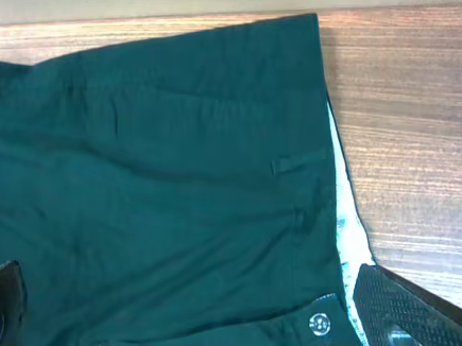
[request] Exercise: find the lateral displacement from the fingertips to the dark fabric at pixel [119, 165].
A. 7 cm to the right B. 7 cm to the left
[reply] B. 7 cm to the left
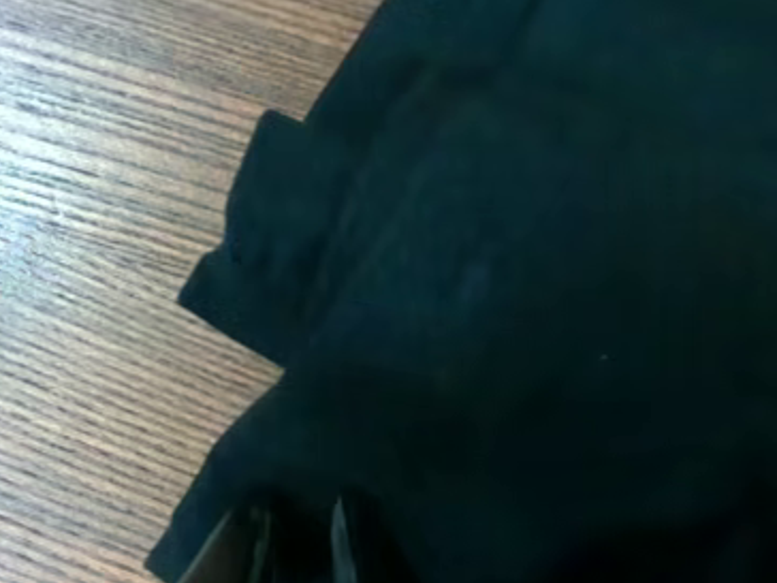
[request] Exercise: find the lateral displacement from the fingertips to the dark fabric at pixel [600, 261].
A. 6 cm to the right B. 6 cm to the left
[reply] A. 6 cm to the right
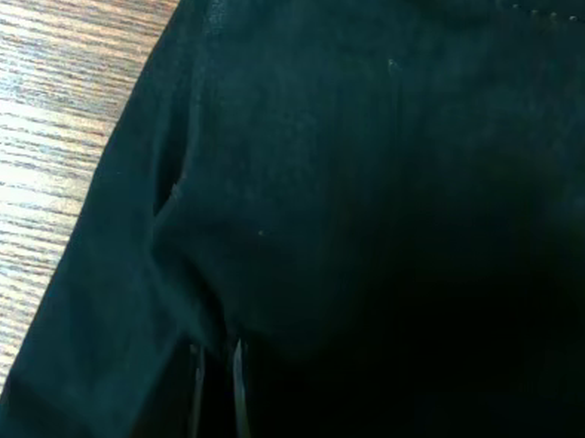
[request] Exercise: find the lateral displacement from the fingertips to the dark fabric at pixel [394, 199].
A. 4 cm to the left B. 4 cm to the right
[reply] B. 4 cm to the right
